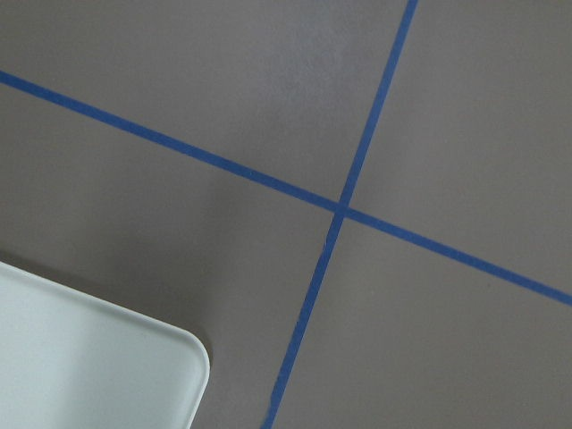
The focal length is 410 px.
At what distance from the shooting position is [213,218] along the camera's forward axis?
380 mm

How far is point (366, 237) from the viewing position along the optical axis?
1.300 ft

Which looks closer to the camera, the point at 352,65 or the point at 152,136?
the point at 152,136

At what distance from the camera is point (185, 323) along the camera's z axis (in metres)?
0.367

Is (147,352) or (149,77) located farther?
(149,77)

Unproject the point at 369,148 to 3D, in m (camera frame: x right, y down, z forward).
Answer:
(0.082, -0.063, 0.406)

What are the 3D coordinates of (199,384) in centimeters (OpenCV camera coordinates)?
(-7.5, 14.9, 35.8)

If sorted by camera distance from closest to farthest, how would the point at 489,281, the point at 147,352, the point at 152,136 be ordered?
the point at 147,352 → the point at 152,136 → the point at 489,281

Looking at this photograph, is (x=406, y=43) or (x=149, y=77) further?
(x=406, y=43)

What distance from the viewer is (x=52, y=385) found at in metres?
0.344

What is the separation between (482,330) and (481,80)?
254 mm

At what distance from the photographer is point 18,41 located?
0.373 metres

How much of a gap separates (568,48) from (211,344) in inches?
19.03

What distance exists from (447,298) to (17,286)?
1.274ft

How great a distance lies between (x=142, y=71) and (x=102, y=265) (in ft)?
0.599

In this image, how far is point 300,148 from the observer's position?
15.62 inches

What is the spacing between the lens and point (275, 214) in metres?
0.387

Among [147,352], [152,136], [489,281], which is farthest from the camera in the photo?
[489,281]

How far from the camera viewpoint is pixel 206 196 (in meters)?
0.381

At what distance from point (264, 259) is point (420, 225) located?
15.6 cm

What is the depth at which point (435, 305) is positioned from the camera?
0.398 m

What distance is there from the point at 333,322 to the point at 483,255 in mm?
166

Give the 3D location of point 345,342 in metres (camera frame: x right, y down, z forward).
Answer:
(0.055, 0.121, 0.383)
